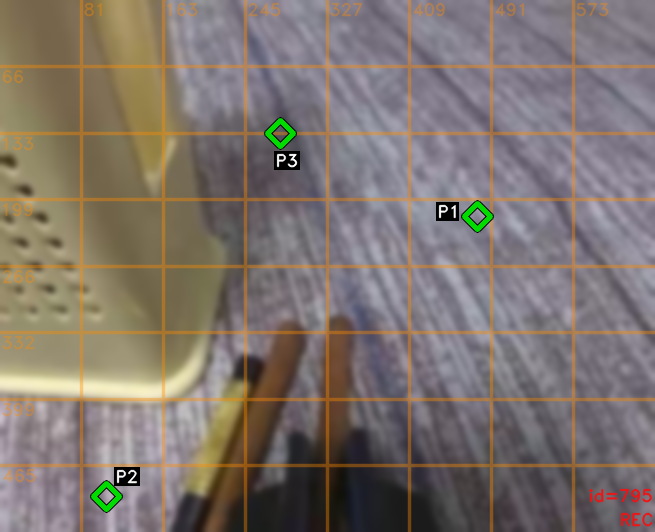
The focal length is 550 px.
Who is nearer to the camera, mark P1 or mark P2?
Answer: It's mark P2.
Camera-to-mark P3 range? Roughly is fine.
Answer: Roughly 22 cm from the viewpoint.
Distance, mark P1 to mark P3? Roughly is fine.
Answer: Approximately 9 cm.
